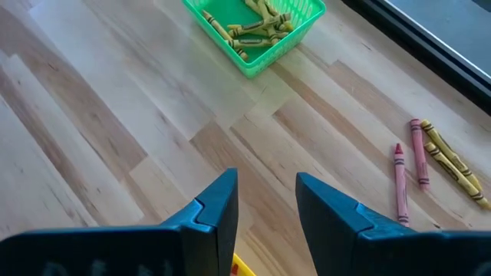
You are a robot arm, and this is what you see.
In this photo, with respect to the yellow crayon @ x=426, y=126, does the green basket @ x=231, y=11 appear left or right?
Answer: left
Quick one: left or right to back the gripper off from the red crayon @ x=423, y=179?
Answer: left
To get to the yellow crayon @ x=426, y=126, does the reddish crayon @ x=401, y=195 need to travel up or down in the frame?
Answer: up
Regarding the picture, is the green basket @ x=231, y=11 down or up from the reddish crayon @ x=401, y=195?
Answer: up
Which horizontal direction in the frame should the gripper slide to line up with the reddish crayon @ x=401, y=195?
Answer: right
To get to the green basket @ x=231, y=11, does the red crayon @ x=423, y=179 need to travel up or down in the frame?
Answer: up
